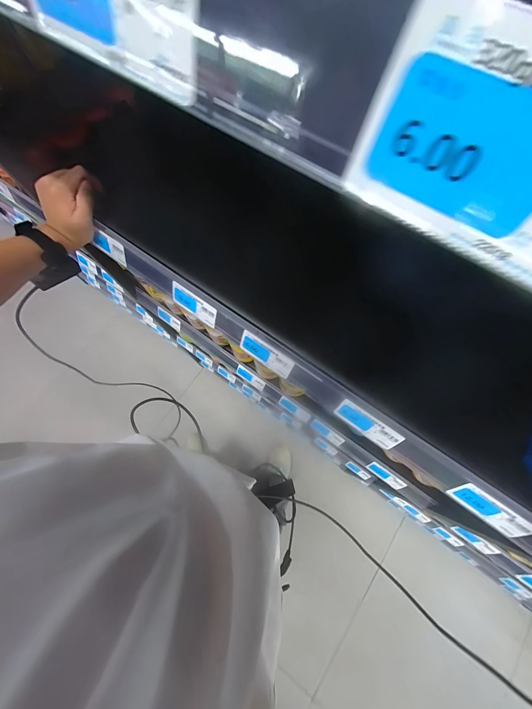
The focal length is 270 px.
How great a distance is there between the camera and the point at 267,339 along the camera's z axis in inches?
13.69

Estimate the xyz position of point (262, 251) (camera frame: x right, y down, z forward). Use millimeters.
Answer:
(-6, -174, 458)

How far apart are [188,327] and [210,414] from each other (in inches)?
34.62

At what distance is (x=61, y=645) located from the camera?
12.3cm

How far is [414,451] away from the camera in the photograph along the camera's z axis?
322mm

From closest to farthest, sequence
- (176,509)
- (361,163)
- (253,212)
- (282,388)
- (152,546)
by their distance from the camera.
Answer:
(361,163) → (152,546) → (176,509) → (253,212) → (282,388)

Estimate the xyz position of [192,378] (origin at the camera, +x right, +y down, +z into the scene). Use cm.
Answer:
(-39.7, 13.0, 147.1)

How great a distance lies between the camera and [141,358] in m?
1.541

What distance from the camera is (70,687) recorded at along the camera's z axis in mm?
113

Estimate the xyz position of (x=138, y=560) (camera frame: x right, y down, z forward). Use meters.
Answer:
(-0.086, 0.139, 0.182)

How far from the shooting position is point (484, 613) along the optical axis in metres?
1.206

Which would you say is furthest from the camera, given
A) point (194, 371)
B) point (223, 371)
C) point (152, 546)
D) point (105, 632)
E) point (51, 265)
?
point (194, 371)

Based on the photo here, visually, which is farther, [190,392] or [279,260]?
[190,392]

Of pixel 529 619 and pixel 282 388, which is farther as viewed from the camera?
pixel 529 619

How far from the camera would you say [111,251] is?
431mm

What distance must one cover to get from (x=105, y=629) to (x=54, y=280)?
47.9 centimetres

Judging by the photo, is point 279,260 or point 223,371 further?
point 223,371

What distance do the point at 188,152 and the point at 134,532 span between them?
0.353 m

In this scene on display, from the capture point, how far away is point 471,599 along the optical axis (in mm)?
1269

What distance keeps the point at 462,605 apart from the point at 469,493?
1567 mm

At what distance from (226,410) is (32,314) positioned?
1548 mm

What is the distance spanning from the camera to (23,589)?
5.23 inches

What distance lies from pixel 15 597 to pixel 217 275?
1.498 ft
